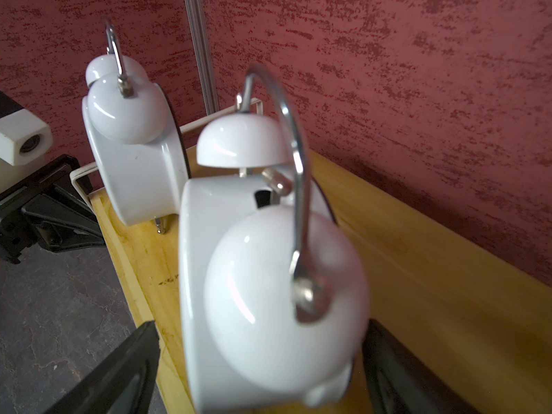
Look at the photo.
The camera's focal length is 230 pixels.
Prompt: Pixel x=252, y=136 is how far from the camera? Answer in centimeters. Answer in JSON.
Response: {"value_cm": 8.4}

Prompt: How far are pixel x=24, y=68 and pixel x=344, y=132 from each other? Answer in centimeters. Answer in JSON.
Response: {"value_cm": 65.4}

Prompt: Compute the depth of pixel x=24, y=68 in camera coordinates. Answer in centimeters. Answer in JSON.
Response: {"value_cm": 42.9}

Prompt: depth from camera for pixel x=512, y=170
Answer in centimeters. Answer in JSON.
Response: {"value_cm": 28.4}

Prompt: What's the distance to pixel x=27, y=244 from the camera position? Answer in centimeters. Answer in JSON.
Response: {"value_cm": 21.4}

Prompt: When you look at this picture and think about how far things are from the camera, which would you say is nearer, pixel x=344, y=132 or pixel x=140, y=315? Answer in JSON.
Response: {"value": "pixel x=140, y=315"}

